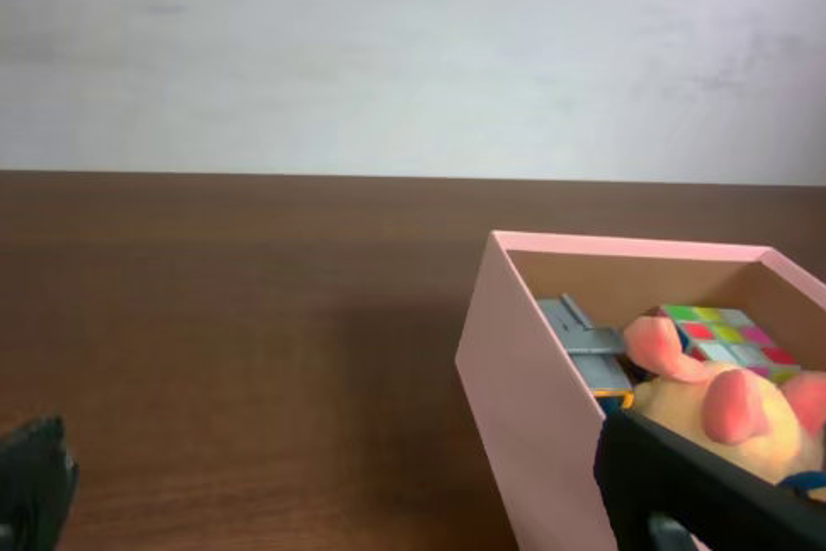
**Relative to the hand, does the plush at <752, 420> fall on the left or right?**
Right.

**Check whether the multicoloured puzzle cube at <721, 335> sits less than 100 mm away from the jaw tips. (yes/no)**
No.

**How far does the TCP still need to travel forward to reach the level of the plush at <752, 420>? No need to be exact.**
~100 mm.

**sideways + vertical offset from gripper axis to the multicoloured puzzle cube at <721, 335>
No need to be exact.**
Right: 233 mm and down: 124 mm.

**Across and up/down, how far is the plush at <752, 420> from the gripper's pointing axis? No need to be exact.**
Right: 169 mm and down: 91 mm.

